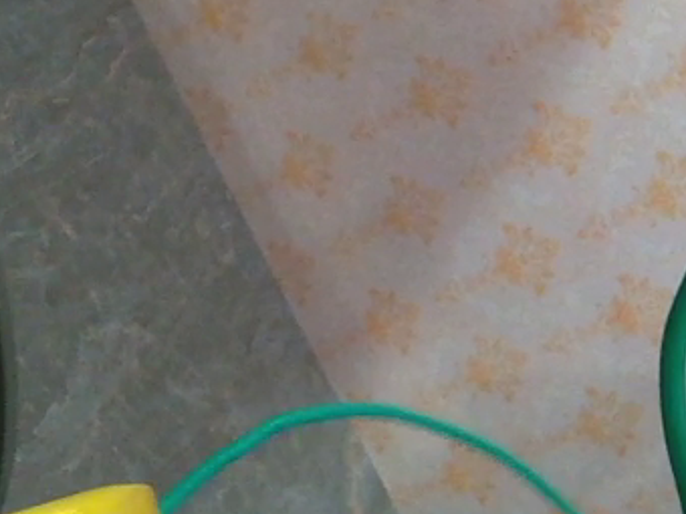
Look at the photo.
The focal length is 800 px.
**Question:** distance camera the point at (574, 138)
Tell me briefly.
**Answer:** That's 0.562 metres.

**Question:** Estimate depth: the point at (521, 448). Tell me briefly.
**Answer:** Looks like 0.639 metres.

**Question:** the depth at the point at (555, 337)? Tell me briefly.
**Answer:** 0.606 metres.

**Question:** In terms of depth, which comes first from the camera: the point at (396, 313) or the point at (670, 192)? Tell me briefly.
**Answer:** Should be the point at (670, 192).

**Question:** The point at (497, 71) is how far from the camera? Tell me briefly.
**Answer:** Roughly 0.571 metres.

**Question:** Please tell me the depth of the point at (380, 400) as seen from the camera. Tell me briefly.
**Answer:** It's about 0.671 metres away.

